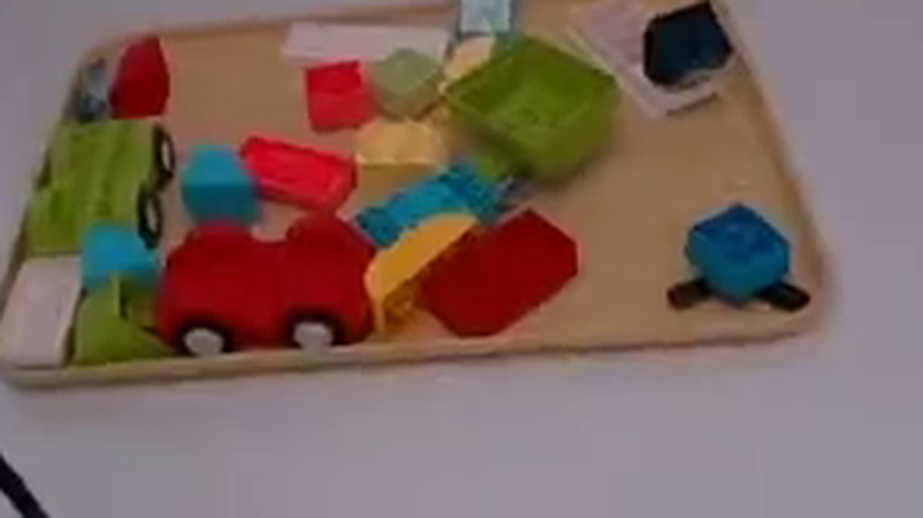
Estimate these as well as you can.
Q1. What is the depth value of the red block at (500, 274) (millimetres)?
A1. 535 millimetres or so.

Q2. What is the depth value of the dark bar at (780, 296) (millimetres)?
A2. 522 millimetres or so.

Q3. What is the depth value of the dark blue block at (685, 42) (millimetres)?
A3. 608 millimetres or so.

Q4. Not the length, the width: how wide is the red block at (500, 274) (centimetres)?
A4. Just about 4.3 centimetres.

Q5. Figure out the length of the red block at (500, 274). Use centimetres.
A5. Around 6.7 centimetres long.

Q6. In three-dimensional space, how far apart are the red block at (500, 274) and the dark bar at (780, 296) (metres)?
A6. About 0.118 metres apart.

